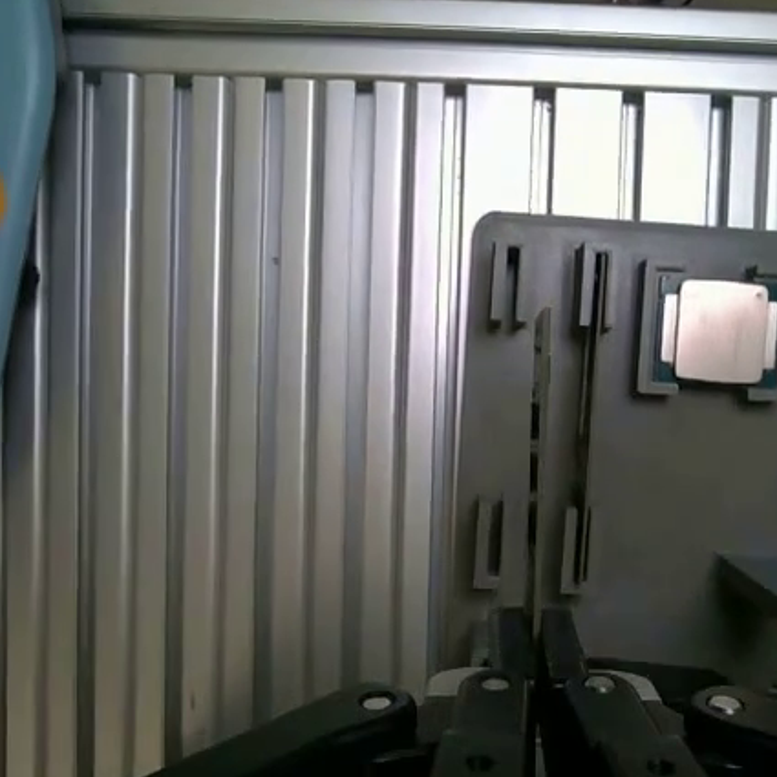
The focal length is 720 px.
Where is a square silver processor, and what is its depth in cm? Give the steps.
Pixel: (721, 326)
Endpoints: (662, 328), (775, 335)
Apparent size = sqrt((775 - 662)**2 + (335 - 328)**2) = 113 px
Physical size ~ 4.8 cm
Distance = focal length * physical size / apparent size = 720 * 4.8 / 113 = 30.6 cm
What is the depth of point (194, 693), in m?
0.323
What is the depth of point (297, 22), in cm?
31.2
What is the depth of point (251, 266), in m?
0.319
